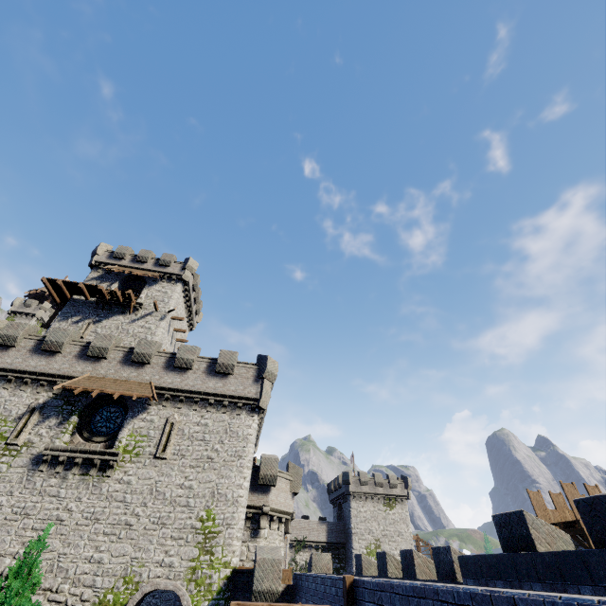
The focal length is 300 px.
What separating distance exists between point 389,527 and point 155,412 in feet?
145

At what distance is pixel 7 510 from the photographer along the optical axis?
16.0 meters

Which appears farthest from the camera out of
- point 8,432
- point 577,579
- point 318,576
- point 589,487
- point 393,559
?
point 589,487

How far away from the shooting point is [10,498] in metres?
16.4

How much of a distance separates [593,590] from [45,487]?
2337cm

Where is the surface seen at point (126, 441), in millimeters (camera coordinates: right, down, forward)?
(-11137, 8749, 19109)

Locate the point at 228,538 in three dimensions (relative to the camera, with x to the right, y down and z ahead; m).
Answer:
(-4.17, 13.21, 17.02)

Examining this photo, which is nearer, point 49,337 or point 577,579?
point 577,579

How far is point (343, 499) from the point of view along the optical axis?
50.3 m

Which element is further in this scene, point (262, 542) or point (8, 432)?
point (262, 542)

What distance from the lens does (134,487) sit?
17.7 m

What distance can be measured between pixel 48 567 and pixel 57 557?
0.44 m

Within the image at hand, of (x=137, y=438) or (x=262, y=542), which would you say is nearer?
(x=137, y=438)

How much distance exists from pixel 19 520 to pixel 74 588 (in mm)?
4663

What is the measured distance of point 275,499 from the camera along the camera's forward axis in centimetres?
2270

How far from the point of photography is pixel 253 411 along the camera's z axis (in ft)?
71.5

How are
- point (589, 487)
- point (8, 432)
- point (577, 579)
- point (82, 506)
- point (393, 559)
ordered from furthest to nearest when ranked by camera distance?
point (589, 487)
point (8, 432)
point (82, 506)
point (393, 559)
point (577, 579)

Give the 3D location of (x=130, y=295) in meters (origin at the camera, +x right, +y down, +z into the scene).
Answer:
(-17.40, -0.72, 30.52)

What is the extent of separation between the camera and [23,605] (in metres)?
9.02

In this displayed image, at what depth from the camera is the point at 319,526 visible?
46906 mm

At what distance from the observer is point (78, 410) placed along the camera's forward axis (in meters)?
19.6

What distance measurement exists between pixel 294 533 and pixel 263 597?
3750cm

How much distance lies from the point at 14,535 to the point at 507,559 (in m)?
22.1
